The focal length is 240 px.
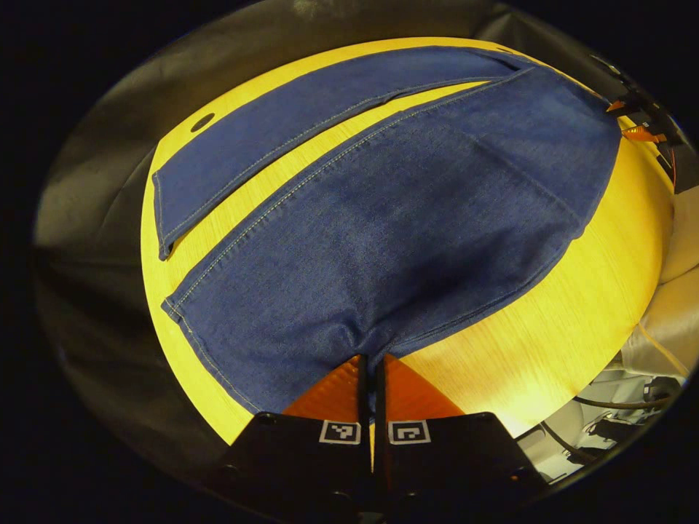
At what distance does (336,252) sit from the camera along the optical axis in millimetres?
146

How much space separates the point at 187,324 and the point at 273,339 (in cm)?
9.4

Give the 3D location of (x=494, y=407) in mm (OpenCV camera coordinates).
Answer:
(93, 111, 103)

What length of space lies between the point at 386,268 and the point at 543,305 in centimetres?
11.1

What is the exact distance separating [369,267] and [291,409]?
98 mm

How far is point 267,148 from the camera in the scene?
0.191m

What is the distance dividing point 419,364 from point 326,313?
0.067 m

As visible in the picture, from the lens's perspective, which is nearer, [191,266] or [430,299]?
[430,299]

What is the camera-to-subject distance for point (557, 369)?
0.097 metres

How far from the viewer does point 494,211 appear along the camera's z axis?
0.426ft

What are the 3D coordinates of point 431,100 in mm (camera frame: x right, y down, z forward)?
(73, -180, 165)

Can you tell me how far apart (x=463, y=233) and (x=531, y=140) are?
0.450ft

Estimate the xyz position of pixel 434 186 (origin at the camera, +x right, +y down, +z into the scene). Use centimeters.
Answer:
(5.6, -5.9, 14.3)

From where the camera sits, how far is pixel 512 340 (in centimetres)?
11.2

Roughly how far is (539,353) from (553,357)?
16mm

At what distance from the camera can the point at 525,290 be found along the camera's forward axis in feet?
0.376

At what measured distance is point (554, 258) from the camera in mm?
113

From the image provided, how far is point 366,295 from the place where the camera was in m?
0.136

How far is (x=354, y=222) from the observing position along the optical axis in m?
0.149

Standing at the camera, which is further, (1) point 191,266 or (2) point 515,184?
(1) point 191,266
